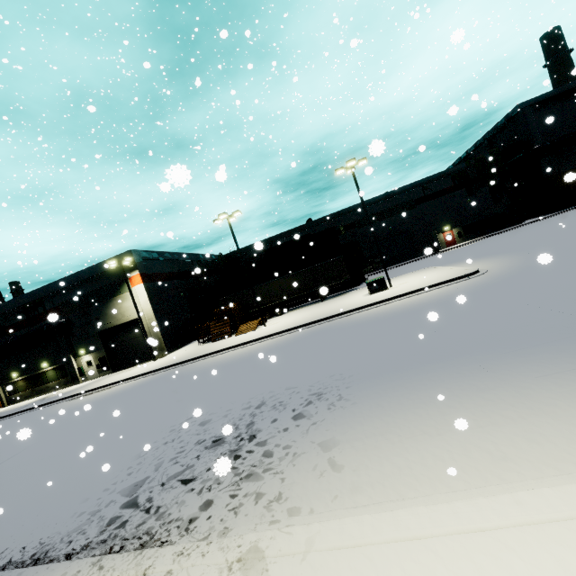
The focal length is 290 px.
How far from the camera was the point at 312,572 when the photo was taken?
10.0 feet

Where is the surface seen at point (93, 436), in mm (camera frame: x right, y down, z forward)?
(-7706, 5855, 11391)

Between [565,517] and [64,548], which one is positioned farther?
[64,548]

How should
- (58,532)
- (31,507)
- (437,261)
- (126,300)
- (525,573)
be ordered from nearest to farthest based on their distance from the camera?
(525,573), (58,532), (31,507), (126,300), (437,261)

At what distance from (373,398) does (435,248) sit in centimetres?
3973

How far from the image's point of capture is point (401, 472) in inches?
171

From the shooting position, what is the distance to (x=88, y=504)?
21.2 ft

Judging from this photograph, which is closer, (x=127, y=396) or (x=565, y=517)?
(x=565, y=517)

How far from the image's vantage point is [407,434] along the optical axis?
5.14m

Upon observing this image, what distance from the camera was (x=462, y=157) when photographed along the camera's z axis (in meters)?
58.1

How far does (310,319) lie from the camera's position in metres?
20.2

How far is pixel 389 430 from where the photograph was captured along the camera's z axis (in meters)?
5.41

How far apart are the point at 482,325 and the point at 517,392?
427cm

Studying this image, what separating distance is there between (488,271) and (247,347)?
607 inches

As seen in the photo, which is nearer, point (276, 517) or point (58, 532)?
point (276, 517)

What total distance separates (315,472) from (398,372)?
3.86m

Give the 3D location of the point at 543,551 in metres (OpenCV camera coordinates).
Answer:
(2.27, 2.34, 2.56)

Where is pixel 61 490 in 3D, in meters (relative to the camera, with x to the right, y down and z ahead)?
(-5.96, 5.34, 7.58)

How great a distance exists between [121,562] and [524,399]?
679 centimetres

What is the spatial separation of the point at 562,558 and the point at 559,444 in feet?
6.42

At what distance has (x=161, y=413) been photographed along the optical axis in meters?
11.3

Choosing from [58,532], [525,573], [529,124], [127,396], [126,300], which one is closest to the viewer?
[525,573]

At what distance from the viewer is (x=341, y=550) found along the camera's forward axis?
10.4 ft
